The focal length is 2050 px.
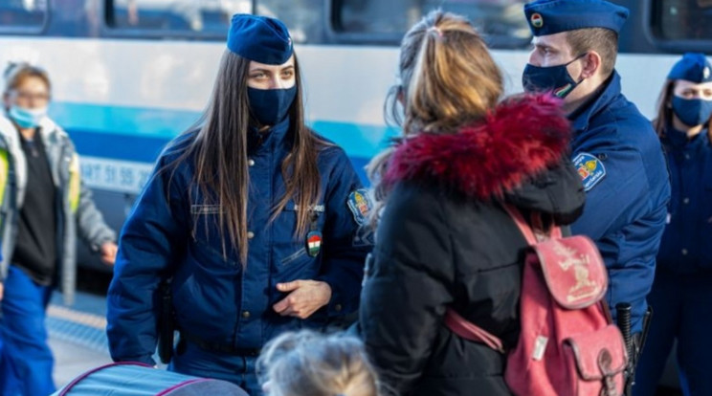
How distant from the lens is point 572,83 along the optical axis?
5.37 meters

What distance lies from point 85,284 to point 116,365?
10740 millimetres

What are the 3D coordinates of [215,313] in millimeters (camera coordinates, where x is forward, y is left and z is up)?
(5275, 362, -297)

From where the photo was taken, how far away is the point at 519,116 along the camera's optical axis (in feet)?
13.5

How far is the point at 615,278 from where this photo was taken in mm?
5105

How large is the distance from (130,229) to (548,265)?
69.0 inches

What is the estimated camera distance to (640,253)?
205 inches

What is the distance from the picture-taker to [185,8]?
12.7 metres

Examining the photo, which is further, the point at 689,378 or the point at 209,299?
the point at 689,378

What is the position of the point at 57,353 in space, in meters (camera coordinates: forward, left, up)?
(11.73, 1.71, -0.89)

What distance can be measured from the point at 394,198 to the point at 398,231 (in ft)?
0.29

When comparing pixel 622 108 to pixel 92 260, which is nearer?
pixel 622 108

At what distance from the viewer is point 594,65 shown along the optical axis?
17.5 ft

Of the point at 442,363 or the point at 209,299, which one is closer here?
the point at 442,363

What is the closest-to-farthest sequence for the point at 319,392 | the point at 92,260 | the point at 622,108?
the point at 319,392 < the point at 622,108 < the point at 92,260

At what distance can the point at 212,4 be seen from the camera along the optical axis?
12366 mm

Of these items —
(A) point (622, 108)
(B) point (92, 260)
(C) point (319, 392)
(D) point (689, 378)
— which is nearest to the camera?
(C) point (319, 392)

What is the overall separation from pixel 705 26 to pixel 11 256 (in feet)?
10.1

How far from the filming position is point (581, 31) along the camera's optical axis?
17.3 feet

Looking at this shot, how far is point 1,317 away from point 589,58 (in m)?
3.97

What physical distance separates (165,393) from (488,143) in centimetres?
84

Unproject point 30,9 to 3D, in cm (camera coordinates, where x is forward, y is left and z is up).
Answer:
(1459, 232, 135)

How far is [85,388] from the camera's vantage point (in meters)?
4.39
